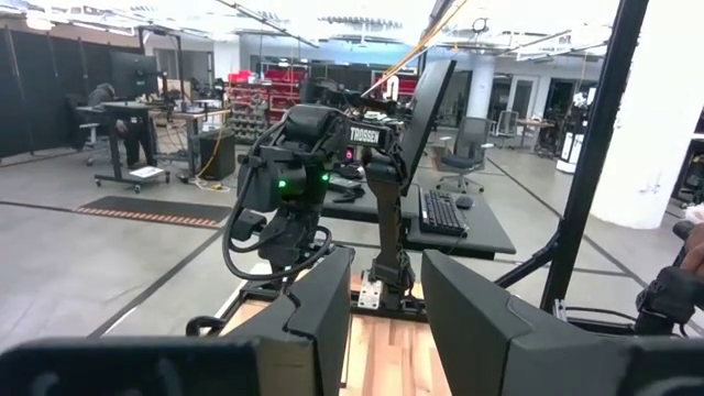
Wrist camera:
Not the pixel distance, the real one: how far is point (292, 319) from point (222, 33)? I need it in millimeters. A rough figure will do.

5695 mm

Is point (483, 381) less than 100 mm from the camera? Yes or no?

yes

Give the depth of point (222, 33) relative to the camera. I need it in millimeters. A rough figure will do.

4911 mm

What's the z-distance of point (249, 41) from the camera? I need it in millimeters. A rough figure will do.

4947 mm

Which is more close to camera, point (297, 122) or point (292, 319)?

point (292, 319)

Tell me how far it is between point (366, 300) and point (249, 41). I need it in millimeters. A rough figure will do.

4956 mm

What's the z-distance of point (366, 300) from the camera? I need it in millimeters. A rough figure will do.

954 mm

